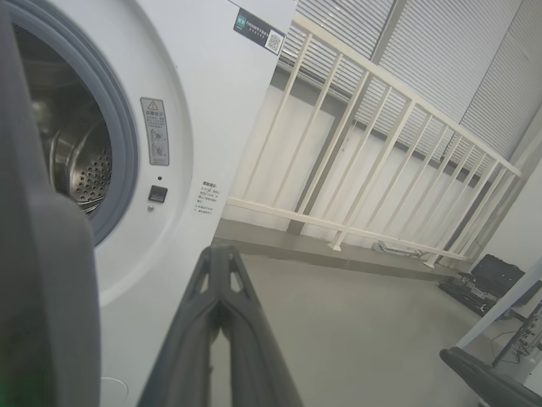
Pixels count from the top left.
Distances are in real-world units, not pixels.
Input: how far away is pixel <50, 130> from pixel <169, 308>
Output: 18 in
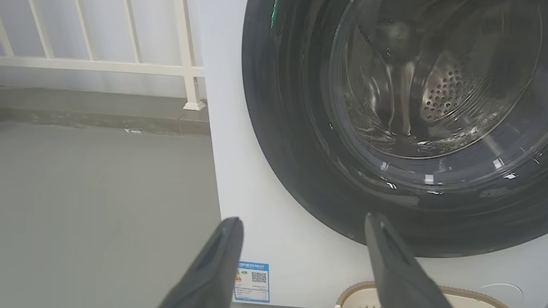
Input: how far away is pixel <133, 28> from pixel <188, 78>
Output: 9 in
